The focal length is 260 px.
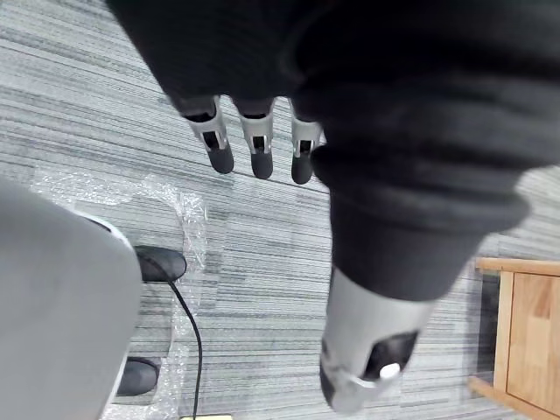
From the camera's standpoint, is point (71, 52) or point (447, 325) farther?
point (447, 325)

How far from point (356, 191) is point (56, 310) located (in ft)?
0.57

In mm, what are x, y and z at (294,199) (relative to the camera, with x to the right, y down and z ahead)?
(22, -53, 670)

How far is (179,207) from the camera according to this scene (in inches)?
22.37

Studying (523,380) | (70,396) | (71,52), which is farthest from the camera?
(523,380)

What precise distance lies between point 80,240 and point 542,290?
3.172 feet

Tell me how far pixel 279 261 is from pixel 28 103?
22.99 inches

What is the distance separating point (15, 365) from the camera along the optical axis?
4.78 inches

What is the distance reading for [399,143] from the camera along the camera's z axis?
51mm

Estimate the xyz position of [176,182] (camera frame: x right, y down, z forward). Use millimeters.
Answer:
(-236, -81, 572)

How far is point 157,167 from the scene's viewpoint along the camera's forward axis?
560mm

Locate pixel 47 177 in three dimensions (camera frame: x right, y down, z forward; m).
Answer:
(-0.442, -0.080, 0.492)

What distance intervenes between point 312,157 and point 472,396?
119.8 cm

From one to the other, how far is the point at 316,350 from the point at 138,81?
74.4cm

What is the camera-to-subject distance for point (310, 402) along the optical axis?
0.66 meters

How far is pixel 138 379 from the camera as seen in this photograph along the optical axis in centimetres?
49.7

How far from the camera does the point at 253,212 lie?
624mm

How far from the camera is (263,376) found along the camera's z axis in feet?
2.02

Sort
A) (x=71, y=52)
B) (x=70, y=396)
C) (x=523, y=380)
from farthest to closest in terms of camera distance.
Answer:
(x=523, y=380) > (x=71, y=52) > (x=70, y=396)

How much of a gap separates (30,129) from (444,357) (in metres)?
1.20

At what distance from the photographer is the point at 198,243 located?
570 millimetres

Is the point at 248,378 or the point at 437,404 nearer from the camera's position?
the point at 248,378

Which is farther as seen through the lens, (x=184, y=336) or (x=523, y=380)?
(x=523, y=380)
